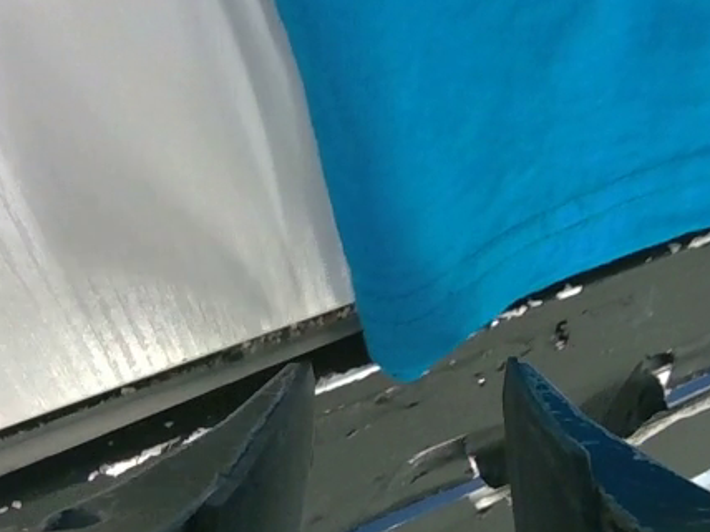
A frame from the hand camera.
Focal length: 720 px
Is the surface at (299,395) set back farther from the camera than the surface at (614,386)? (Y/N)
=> N
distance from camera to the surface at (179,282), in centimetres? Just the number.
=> 14.1
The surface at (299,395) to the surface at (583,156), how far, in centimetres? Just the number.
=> 7.6
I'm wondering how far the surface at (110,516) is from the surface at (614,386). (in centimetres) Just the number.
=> 16.8
